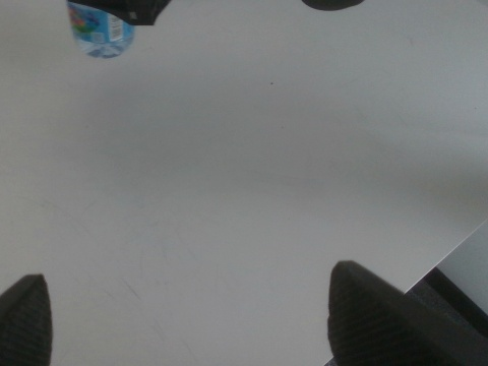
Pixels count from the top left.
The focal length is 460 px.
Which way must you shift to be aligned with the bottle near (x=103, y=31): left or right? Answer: left
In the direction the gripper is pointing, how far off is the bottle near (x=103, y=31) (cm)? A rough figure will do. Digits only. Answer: 34
